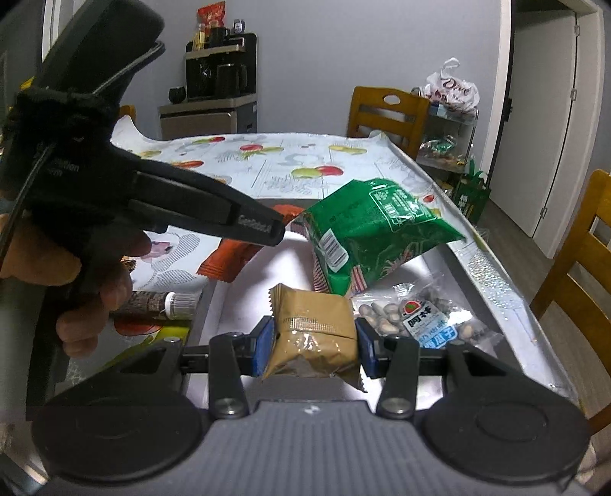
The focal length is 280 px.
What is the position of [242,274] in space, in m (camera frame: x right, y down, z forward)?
(-0.061, 0.017, 0.246)

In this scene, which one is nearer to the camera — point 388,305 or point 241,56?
point 388,305

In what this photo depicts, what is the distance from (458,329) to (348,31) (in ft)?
4.970

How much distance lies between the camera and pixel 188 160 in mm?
546

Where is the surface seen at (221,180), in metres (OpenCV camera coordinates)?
(-0.150, -0.123, 0.445)

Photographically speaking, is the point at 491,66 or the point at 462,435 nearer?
the point at 462,435

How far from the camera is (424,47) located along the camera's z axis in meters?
1.089

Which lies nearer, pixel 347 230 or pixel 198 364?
pixel 198 364

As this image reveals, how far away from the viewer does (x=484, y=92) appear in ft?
3.825

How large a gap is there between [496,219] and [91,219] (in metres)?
2.712

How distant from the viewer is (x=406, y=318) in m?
0.197

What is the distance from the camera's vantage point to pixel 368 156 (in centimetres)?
57.2

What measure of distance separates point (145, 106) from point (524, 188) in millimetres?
3012

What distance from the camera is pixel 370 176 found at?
1.551 ft

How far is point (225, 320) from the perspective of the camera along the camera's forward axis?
0.664 feet

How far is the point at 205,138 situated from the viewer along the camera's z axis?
714 millimetres

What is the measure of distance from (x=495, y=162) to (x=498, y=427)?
309.3cm

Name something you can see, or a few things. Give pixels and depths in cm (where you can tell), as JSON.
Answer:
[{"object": "puffy green bag", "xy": [372, 229], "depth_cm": 19.8}, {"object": "clear nut pouch", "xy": [420, 317]}, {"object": "tan crinkled snack packet", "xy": [313, 336], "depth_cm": 11.7}]
